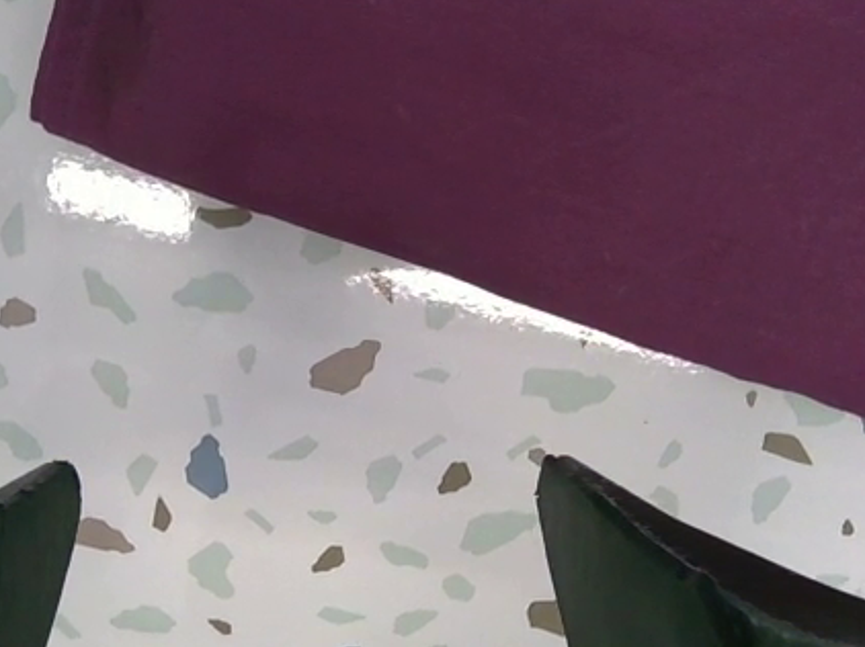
Is 20 cm more than the distance from the fingertips to the cloth at (566, 87)?
A: No B: Yes
Answer: B: Yes
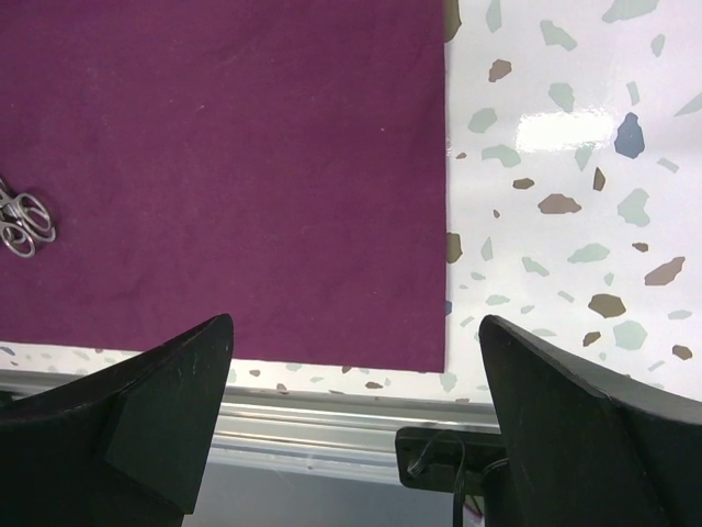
Is 6 cm more than the distance from the fingertips to the cloth at (219, 165)?
A: Yes B: No
Answer: B: No
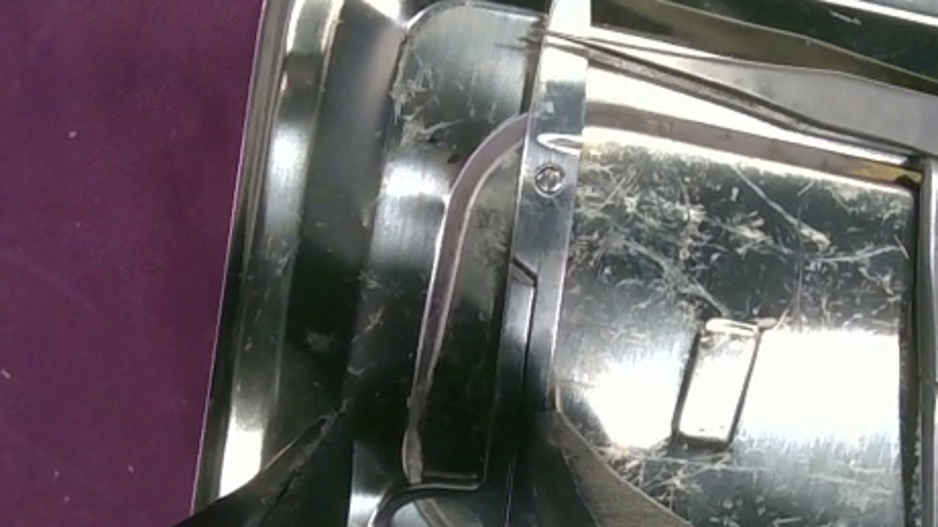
Is 3 cm more than the distance from the fingertips to the scissors at (542, 204)?
A: No B: Yes
Answer: A: No
